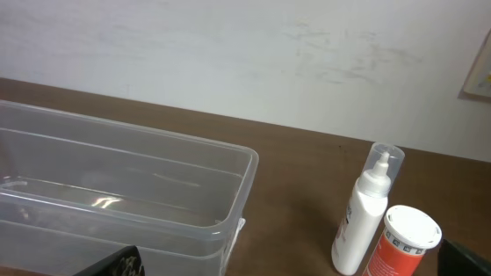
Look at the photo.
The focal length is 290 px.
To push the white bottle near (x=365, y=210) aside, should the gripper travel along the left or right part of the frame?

right

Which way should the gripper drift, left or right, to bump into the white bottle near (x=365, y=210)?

right

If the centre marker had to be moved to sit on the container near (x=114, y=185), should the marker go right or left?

left

